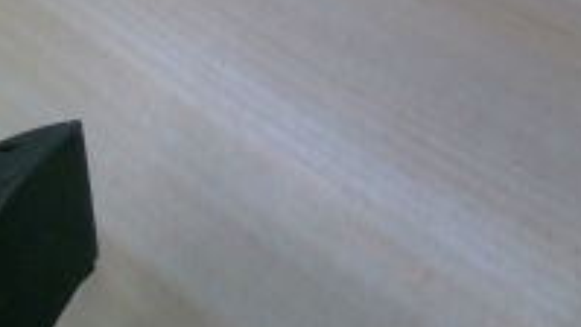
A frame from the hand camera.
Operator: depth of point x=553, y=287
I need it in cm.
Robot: Somewhere near 12 cm.
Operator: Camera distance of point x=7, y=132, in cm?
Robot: I'd estimate 16 cm.
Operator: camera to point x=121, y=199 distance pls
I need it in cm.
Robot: Somewhere near 15 cm.
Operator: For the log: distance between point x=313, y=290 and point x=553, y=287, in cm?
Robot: Around 5 cm.
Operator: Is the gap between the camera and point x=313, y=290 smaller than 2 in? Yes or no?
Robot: no
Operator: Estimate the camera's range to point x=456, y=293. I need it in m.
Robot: Roughly 0.13 m.
